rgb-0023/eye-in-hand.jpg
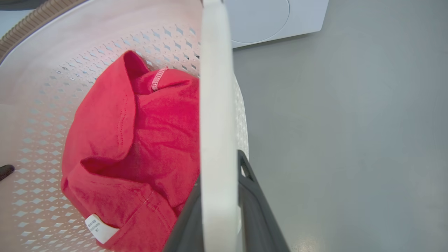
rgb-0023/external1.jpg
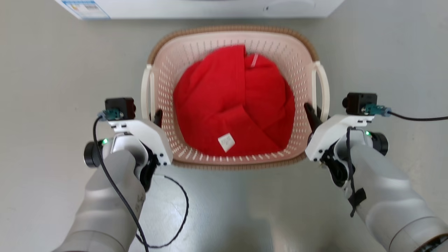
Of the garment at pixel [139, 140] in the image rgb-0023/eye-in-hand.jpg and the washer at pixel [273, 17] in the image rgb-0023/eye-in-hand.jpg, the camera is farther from the washer.
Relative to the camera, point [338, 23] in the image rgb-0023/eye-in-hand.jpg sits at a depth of 18.4 centimetres.
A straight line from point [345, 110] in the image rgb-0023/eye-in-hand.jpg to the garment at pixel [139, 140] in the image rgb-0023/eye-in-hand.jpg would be 20.5 centimetres long.
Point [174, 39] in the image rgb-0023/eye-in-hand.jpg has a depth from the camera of 14.6 centimetres.
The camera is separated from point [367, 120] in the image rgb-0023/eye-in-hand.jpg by 16.2 centimetres.
